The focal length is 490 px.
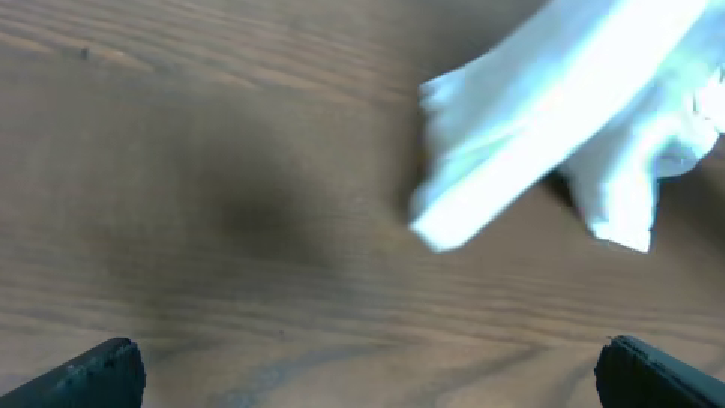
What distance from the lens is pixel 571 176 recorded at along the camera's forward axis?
0.409 metres

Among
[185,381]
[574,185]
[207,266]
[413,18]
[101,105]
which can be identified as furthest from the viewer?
[413,18]

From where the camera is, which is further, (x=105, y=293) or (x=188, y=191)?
(x=188, y=191)

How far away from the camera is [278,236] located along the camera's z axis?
0.315 m

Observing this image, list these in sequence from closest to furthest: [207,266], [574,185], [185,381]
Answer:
[185,381] < [207,266] < [574,185]

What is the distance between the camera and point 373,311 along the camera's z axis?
31.4 cm

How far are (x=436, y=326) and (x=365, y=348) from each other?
0.169ft

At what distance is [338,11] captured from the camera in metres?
0.417

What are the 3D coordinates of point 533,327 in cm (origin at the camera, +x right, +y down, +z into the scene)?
(12.1, 8.7, 34.4)

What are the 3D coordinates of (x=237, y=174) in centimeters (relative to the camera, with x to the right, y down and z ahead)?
(-8.2, -2.0, 32.5)

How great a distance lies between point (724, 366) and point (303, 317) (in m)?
0.340

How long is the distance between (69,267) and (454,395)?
0.777 ft

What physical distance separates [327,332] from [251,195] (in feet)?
0.330

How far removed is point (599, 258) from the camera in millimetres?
390

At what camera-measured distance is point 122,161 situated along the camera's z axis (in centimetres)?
30.5

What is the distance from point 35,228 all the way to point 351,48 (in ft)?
0.855

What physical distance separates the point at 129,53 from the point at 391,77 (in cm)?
19.7

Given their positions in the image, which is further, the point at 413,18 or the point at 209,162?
the point at 413,18

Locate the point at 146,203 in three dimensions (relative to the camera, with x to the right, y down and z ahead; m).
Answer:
(-0.131, -0.001, 0.298)

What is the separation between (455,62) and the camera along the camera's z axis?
43.5 centimetres

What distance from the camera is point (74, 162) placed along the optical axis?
29.5 cm

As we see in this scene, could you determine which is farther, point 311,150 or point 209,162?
point 311,150

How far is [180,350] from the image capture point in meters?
0.271
